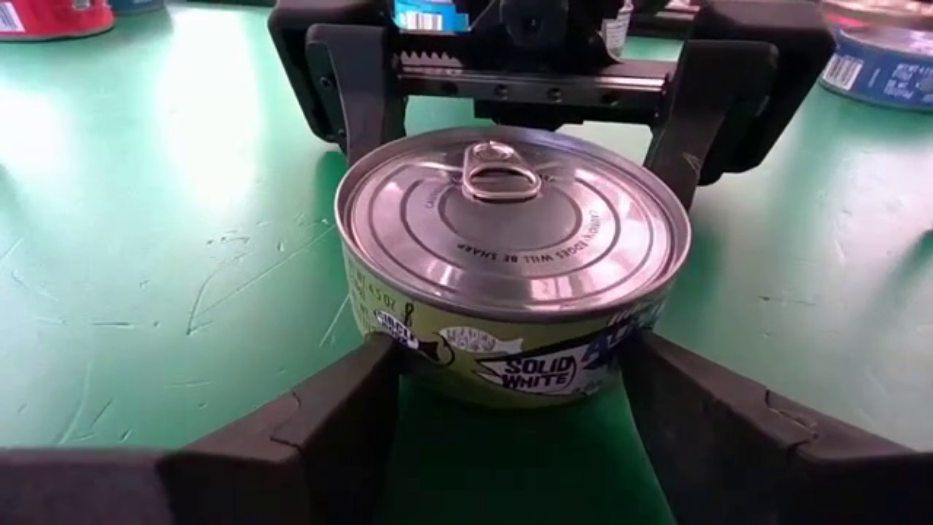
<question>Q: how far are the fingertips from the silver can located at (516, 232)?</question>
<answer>1.1 in</answer>
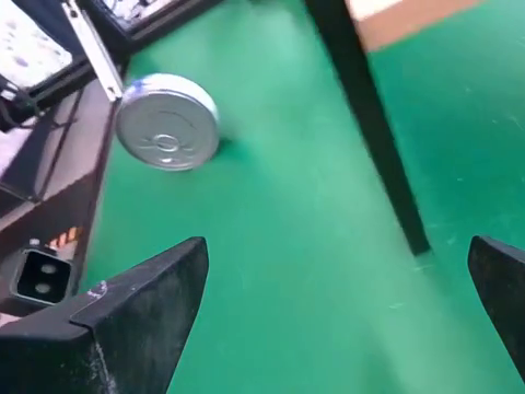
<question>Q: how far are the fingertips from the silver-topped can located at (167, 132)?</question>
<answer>10.1 in</answer>
